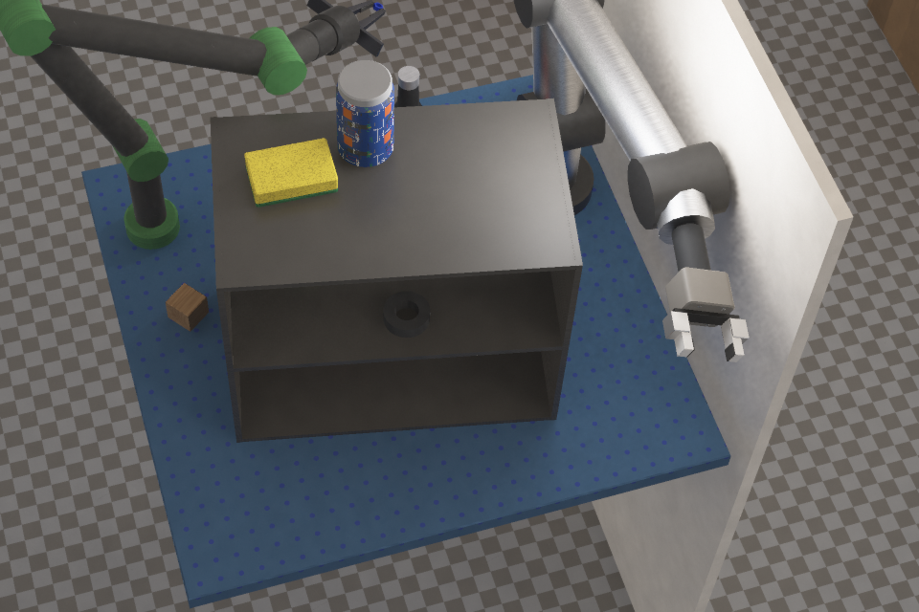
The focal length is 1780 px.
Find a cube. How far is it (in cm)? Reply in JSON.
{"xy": [187, 307], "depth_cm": 255.4}
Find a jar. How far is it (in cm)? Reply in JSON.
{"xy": [365, 113], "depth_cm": 218.0}
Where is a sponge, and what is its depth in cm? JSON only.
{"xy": [291, 172], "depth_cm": 223.0}
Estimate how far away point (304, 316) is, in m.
2.370
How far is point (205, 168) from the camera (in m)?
2.747
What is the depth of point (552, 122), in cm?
232.8
